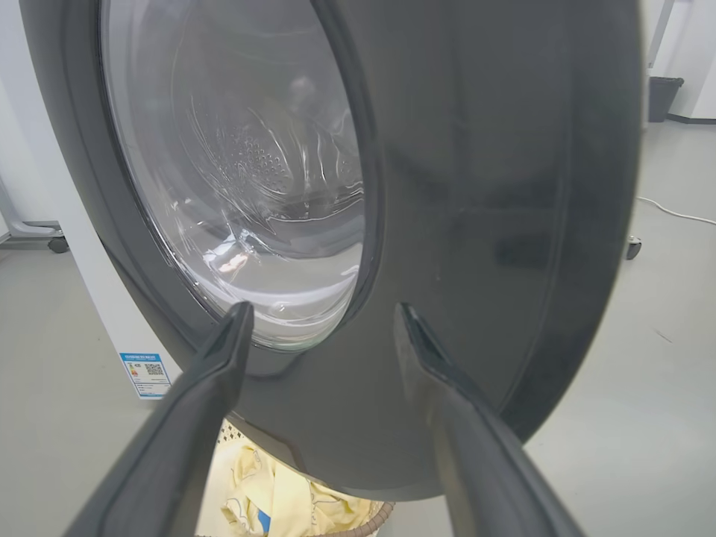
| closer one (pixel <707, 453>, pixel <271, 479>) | Pixel <271, 479> |
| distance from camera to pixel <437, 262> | 5.3 in |
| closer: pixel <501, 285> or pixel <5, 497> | Pixel <501, 285> |
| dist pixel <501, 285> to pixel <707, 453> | 28.5 in |
